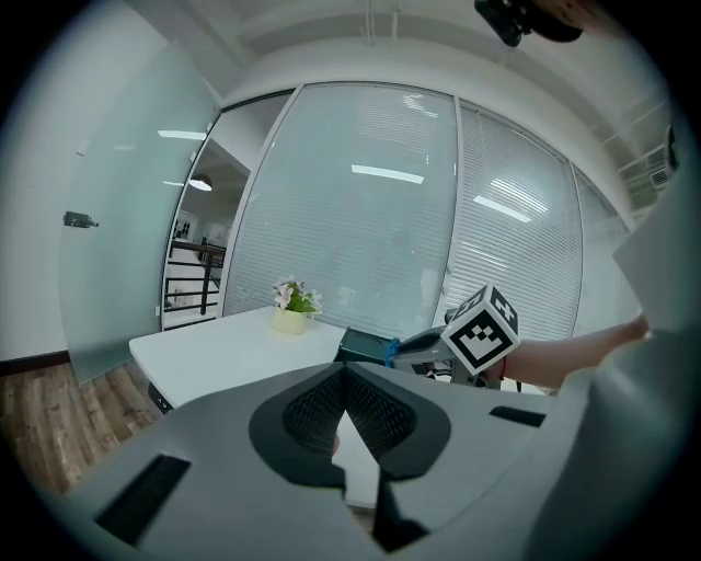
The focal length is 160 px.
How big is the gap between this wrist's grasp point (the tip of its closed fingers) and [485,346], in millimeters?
146

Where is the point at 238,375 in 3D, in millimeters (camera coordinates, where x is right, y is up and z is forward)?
(-225, -193, 270)

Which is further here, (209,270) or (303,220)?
(209,270)

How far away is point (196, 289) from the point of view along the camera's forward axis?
1825mm

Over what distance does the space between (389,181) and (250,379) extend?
923 mm

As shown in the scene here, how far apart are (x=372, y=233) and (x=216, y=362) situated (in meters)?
0.729

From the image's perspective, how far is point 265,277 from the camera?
821 millimetres

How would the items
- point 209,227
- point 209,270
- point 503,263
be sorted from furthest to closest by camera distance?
point 209,227
point 209,270
point 503,263

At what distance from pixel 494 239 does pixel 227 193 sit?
4603mm

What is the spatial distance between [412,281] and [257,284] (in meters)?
0.788

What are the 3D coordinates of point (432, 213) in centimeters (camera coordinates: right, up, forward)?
(39.3, 32.2, 70.9)

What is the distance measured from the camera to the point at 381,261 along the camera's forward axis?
741 mm

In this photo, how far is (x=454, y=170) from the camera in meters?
0.692

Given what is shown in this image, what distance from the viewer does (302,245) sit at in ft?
2.605

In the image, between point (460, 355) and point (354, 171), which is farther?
point (354, 171)

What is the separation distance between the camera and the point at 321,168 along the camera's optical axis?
78.6 cm

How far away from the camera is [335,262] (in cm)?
77.1

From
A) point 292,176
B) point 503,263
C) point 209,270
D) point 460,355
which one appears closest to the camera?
point 460,355

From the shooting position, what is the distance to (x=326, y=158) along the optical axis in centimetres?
78.2

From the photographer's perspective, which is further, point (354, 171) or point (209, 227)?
point (209, 227)

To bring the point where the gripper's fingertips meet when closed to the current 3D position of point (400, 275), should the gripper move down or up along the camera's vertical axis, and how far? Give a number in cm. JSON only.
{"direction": "up", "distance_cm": 7.5}

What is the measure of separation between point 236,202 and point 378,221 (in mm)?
4012

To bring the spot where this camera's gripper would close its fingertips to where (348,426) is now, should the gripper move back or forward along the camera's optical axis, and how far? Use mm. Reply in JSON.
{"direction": "forward", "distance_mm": 116}

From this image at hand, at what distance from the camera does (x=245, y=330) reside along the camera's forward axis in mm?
467

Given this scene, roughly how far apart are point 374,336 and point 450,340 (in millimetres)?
369

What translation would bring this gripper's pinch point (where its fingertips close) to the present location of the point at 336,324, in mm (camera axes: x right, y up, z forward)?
(-69, -160, 660)

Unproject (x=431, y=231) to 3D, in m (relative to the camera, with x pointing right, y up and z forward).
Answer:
(0.380, 0.228, 0.711)
